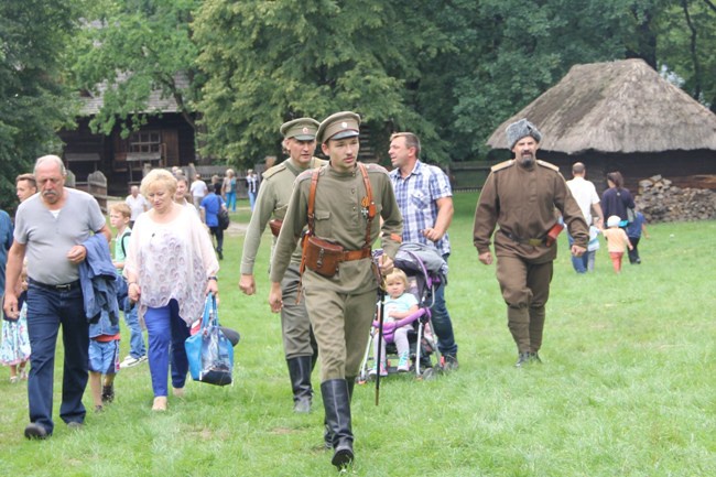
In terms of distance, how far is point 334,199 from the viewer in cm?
747

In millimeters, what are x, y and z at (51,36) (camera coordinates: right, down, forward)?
(-7281, -4784, 28734)

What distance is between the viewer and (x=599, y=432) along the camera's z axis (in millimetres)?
7125

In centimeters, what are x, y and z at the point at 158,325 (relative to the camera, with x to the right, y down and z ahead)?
(-157, 68, 949)

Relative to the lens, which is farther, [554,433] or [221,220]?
[221,220]

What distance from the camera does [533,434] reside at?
24.1 ft

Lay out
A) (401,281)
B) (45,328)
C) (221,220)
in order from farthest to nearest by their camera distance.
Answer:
(221,220)
(401,281)
(45,328)

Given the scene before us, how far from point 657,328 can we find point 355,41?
89.2 feet

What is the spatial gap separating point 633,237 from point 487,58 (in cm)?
2009

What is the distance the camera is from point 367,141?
4462 cm

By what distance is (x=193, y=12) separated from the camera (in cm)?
4303

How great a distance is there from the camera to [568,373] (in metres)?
9.54

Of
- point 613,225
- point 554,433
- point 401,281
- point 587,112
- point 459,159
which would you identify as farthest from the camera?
point 459,159

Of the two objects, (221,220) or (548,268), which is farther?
(221,220)

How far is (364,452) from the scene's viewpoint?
24.1 ft

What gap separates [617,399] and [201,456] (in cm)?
279

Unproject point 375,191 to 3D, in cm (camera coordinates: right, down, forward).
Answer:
(11, -30, 767)

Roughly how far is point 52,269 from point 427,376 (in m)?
3.25

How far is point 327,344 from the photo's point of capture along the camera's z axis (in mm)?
7262

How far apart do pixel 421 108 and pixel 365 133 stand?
8.29 feet

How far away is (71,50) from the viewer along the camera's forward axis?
46.3 m

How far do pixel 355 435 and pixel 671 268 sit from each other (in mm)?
13251
